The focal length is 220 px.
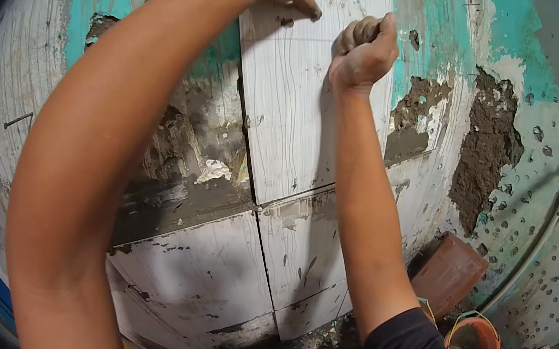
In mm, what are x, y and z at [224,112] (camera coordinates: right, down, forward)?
(-65, -74, 246)

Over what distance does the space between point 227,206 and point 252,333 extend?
0.537 metres

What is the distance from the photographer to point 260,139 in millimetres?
262

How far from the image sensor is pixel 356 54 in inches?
7.39

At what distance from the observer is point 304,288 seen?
47.9cm

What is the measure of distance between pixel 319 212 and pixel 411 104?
0.303 m

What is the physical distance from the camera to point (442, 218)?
72.4 cm

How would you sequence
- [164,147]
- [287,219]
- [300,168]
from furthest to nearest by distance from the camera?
[287,219]
[300,168]
[164,147]

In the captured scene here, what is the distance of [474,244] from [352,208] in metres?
0.783

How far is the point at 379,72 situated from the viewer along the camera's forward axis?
193 millimetres

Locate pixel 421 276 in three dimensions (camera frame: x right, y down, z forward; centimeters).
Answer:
(62.9, 45.5, 74.0)

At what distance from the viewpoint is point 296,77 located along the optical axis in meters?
0.244

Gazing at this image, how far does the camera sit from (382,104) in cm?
31.7

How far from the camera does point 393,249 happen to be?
0.249 meters

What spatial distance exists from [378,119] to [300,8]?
0.719 feet

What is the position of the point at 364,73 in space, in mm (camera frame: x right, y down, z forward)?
(87, -105, 196)

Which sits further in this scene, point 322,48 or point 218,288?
point 218,288

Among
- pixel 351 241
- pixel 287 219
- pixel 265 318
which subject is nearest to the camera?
pixel 351 241

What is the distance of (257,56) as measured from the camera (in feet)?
0.703

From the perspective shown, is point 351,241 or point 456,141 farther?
point 456,141

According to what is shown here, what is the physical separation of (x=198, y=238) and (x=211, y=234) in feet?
0.067

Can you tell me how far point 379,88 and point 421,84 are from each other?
170 millimetres

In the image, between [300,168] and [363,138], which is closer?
[363,138]
